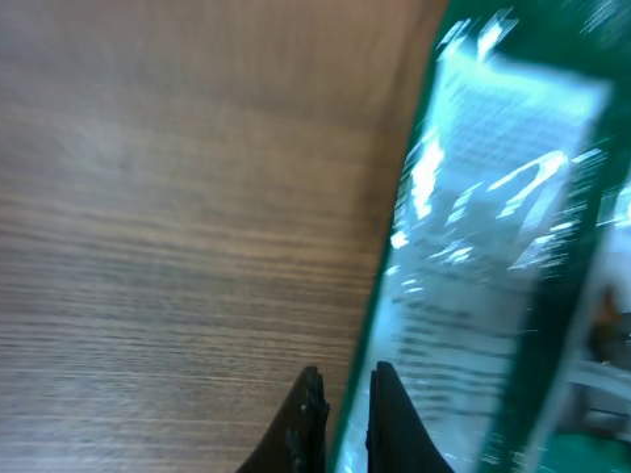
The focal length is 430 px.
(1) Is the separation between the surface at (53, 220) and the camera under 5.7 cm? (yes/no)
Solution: no
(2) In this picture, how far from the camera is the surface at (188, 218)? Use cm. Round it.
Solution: 13 cm
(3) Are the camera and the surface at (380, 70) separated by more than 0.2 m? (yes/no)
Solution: no
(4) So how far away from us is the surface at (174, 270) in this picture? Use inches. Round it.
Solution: 5 in
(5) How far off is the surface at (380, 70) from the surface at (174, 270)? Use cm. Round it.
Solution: 9 cm
